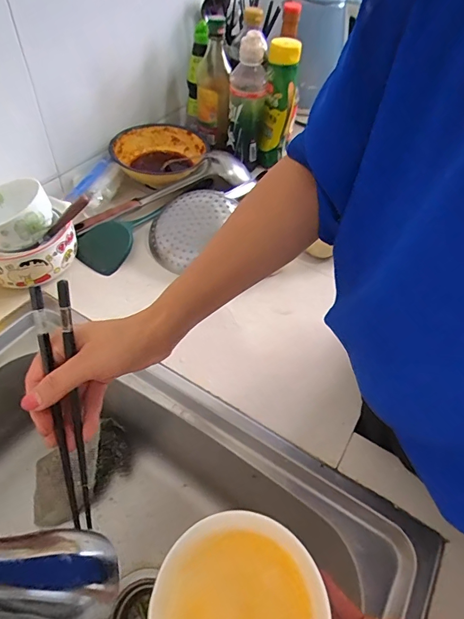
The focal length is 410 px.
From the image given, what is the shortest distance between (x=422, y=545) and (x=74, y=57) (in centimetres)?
82.4

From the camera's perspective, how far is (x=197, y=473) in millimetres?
566

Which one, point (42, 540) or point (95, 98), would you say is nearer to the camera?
point (42, 540)

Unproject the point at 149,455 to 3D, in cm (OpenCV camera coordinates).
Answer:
(-12.1, 21.6, 60.1)

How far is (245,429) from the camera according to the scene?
18.53 inches

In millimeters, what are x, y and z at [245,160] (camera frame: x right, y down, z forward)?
(26, -294, 798)

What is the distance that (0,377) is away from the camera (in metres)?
0.522

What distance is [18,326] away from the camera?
54.5cm

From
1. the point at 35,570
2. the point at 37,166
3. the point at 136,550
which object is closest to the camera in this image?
the point at 35,570

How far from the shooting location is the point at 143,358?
0.331 m

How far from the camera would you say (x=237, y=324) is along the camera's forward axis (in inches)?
22.24

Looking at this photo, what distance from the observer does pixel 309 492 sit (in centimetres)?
44.1

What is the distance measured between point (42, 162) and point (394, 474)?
3.611ft

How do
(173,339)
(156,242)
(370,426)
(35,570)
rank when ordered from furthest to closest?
(156,242) → (370,426) → (173,339) → (35,570)

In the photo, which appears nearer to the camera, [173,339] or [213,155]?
[173,339]

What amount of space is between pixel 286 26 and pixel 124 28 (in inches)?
12.39

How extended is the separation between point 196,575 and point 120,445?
0.939 ft

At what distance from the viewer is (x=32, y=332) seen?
1.786ft

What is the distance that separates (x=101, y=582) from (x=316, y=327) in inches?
16.90

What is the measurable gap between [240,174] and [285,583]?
62.7 centimetres

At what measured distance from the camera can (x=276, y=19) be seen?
79.7cm

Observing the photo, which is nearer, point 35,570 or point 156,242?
point 35,570

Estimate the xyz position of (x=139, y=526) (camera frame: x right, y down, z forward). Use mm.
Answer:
(-127, 297, 555)
